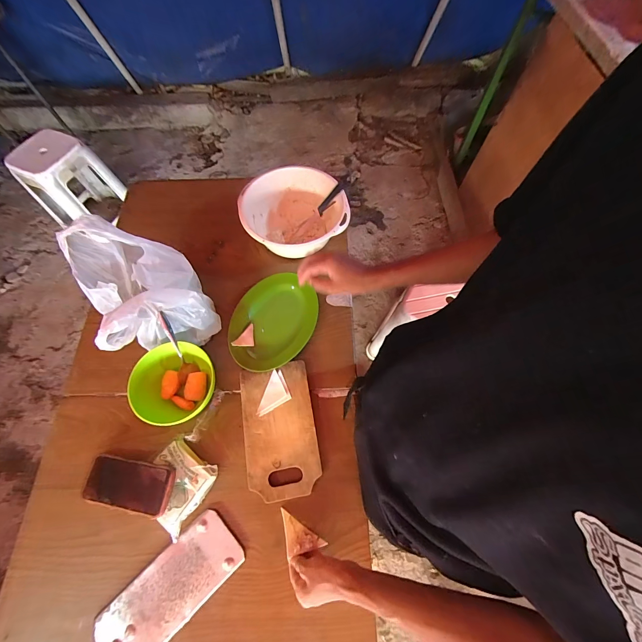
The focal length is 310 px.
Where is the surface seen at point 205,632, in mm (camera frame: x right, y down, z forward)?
(-183, 495, 498)

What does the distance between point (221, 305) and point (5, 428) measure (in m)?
1.361

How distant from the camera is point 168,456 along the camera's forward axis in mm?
568

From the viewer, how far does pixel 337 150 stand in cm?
212.9

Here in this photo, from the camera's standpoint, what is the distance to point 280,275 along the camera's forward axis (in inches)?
29.02

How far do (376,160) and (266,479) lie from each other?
6.800 ft

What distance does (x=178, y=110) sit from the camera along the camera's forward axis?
2.131 metres

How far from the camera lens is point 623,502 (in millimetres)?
137

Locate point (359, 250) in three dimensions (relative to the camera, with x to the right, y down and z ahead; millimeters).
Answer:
(212, -392, 1745)

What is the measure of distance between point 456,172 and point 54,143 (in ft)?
6.574

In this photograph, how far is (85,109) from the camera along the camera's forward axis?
6.613 ft

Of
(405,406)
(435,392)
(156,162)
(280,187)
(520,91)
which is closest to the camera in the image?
(435,392)

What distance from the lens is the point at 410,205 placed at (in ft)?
6.263

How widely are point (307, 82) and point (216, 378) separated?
2.384 meters

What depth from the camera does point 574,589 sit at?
170 millimetres

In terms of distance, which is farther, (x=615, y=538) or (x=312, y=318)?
(x=312, y=318)

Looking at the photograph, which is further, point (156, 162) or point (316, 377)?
point (156, 162)

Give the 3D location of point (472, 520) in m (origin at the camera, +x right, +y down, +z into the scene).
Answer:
(0.120, 0.158, 0.249)

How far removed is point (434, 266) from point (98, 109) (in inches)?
103.22

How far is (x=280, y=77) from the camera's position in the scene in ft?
7.296

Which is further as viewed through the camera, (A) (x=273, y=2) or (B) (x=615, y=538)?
(A) (x=273, y=2)

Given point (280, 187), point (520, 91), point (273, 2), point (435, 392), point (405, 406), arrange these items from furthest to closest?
point (273, 2)
point (520, 91)
point (280, 187)
point (405, 406)
point (435, 392)

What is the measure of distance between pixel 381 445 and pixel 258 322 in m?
0.416
